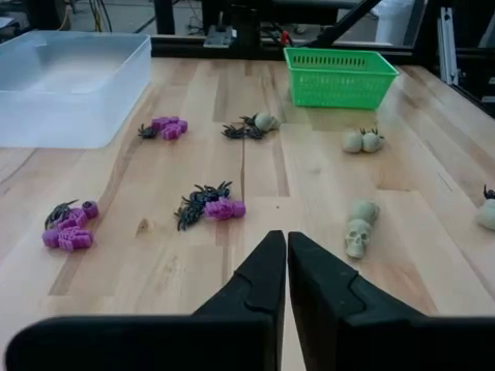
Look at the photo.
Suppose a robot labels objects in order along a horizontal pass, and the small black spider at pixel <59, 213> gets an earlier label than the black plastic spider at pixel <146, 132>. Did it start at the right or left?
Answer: Left.
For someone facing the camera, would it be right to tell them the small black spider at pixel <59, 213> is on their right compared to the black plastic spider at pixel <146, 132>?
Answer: Yes.
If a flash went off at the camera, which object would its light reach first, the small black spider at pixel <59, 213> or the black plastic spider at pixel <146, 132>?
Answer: The small black spider.
